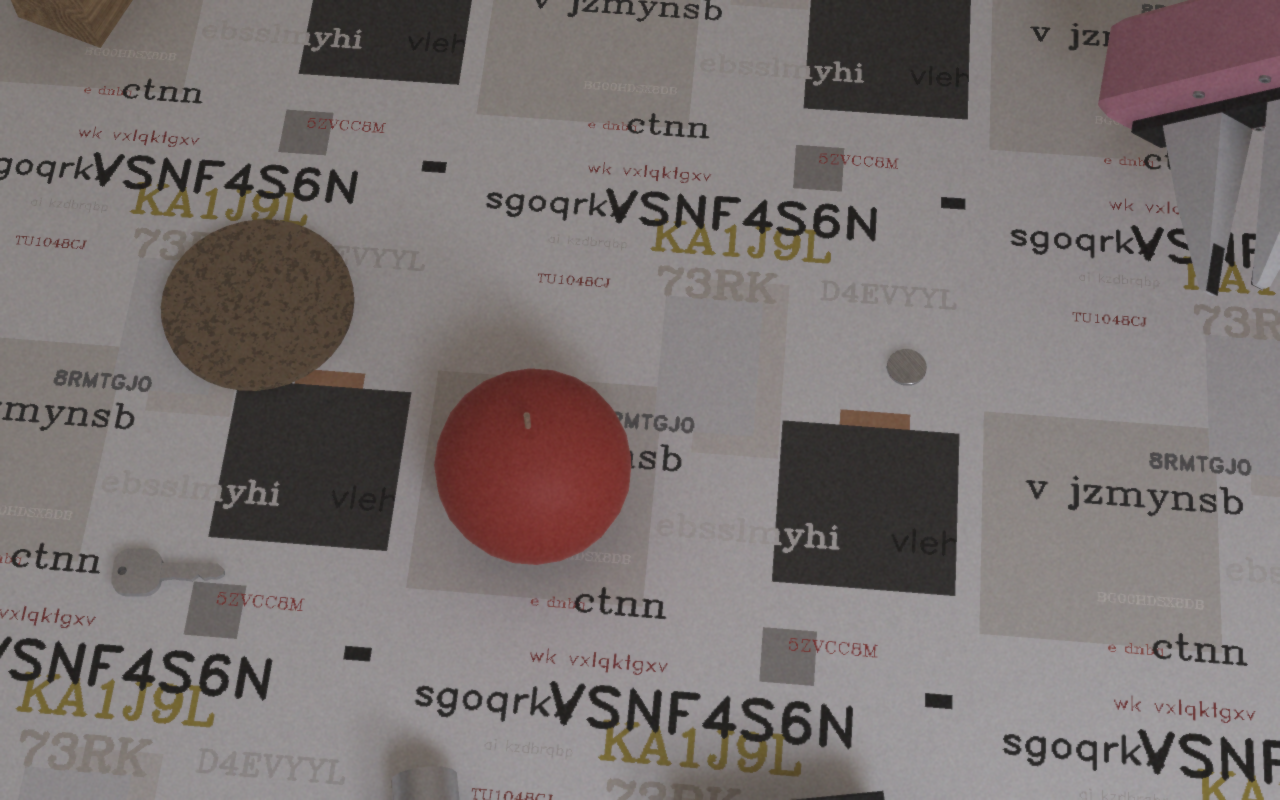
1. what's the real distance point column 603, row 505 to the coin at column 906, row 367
Around 170 mm
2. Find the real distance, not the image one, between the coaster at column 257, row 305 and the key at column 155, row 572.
Around 136 mm
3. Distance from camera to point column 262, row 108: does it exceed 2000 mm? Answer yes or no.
No
